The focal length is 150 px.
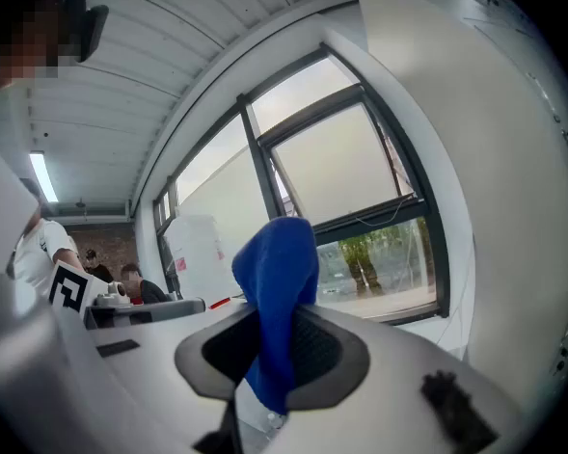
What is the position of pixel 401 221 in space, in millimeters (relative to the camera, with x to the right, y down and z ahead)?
(632, -33, 667)

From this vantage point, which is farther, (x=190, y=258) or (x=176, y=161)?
(x=176, y=161)

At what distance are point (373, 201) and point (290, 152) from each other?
0.726 metres

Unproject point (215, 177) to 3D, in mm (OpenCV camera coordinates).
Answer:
(-717, -523, 1397)

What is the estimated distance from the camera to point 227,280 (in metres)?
0.653

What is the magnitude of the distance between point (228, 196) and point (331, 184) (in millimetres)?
935

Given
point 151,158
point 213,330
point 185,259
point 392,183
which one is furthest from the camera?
point 151,158

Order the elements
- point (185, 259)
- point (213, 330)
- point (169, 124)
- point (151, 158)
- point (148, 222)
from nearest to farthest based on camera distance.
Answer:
point (213, 330), point (185, 259), point (169, 124), point (151, 158), point (148, 222)

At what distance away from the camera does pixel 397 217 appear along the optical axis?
675 millimetres

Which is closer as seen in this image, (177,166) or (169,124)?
(169,124)

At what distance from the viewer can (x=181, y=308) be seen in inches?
5.46

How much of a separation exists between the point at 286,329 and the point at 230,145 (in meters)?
1.614

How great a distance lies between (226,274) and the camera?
65.7 cm

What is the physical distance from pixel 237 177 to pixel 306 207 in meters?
0.679

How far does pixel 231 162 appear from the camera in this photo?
127.9 cm

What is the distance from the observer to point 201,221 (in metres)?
0.648

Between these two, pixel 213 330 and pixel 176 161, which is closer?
pixel 213 330

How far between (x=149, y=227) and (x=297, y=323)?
123.26 inches

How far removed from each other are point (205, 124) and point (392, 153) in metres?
1.843

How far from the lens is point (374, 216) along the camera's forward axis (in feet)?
2.376

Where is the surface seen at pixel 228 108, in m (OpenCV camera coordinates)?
(-0.588, -1.289, 1.254)

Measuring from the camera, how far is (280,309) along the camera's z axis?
89 millimetres

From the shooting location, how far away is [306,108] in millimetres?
874
